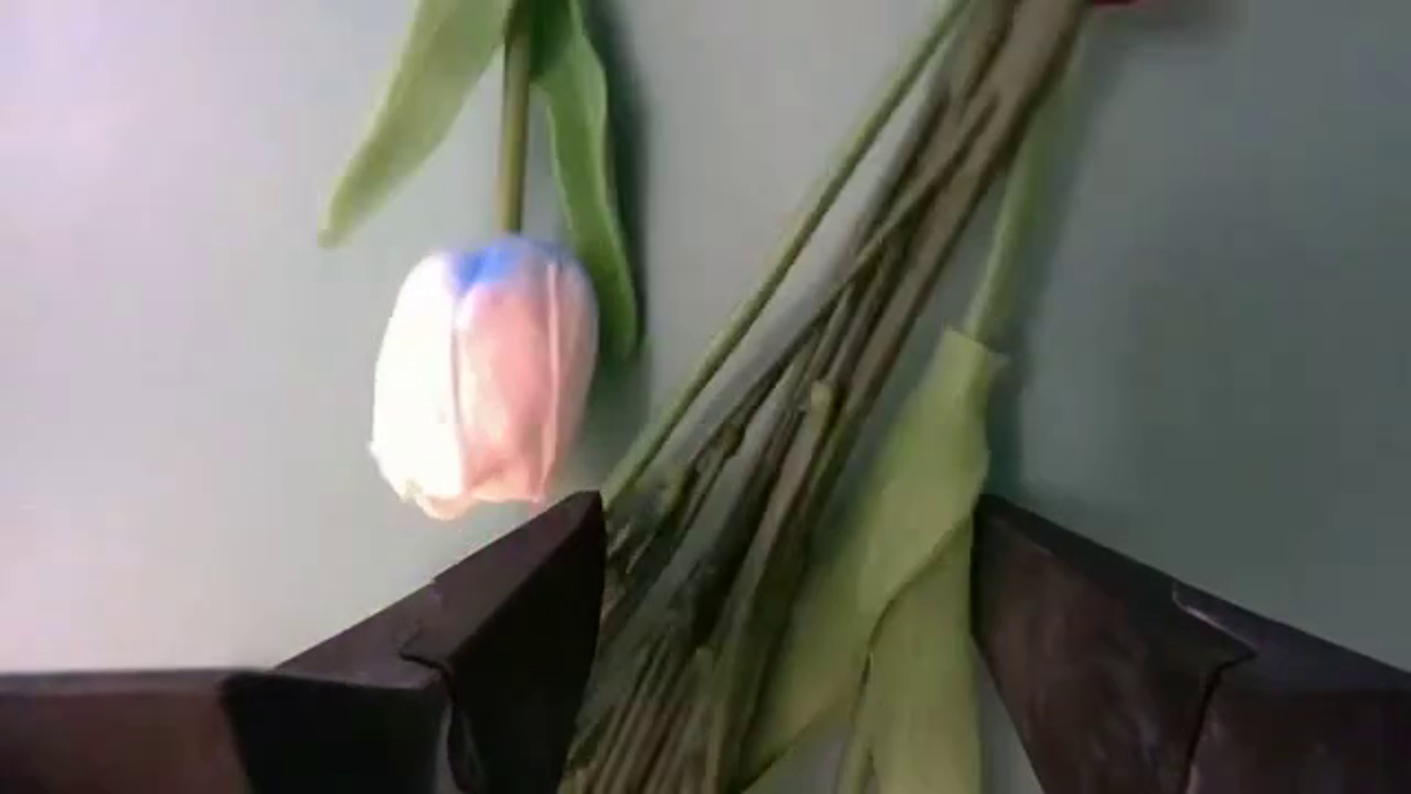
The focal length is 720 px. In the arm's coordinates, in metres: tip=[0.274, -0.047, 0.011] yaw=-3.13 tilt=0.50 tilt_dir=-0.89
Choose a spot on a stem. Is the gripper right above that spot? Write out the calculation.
Stem: at (649, 444)
Going straight down, the gripper lands at: (789, 522)
Error right in the image ≈ -0.026 m
Error up in the image ≈ 0.013 m
Image right, in the arm's axes = (cos(yaw), sin(yaw)) = (cos(-3.13), sin(-3.13)) = (-1.000, -0.012)
Image up, in the arm's axes = (-sin(yaw), cos(yaw)) = (0.012, -1.000)
Move = error right × image right + error up × image up = -0.026 × (-1.000, -0.012) + 0.013 × (0.012, -1.000) = (0.026, -0.013) m
Goal = tip + move = (0.274, -0.047) + (0.026, -0.013) = (0.300, -0.060) m
Length of the move = √(0.026² + (-0.013)²) = 0.029 m
Lined up (within 0.02 m)? 0.029 ≥ 0.02, so no
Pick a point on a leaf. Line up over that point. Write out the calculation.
Leaf: at (428, 78)
Going straight down, the gripper lands at: (789, 522)
Error right in the image ≈ -0.056 m
Error up in the image ≈ 0.074 m
Image right, in the arm's axes = (cos(yaw), sin(yaw)) = (cos(-3.13), sin(-3.13)) = (-1.000, -0.012)
Image up, in the arm's axes = (-sin(yaw), cos(yaw)) = (0.012, -1.000)
Move = error right × image right + error up × image up = -0.056 × (-1.000, -0.012) + 0.074 × (0.012, -1.000) = (0.057, -0.073) m
Goal = tip + move = (0.274, -0.047) + (0.057, -0.073) = (0.331, -0.120) m
Length of the move = √(0.057² + (-0.073)²) = 0.093 m
Lined up before the move (within 0.02 m)? 0.093 ≥ 0.02, so no
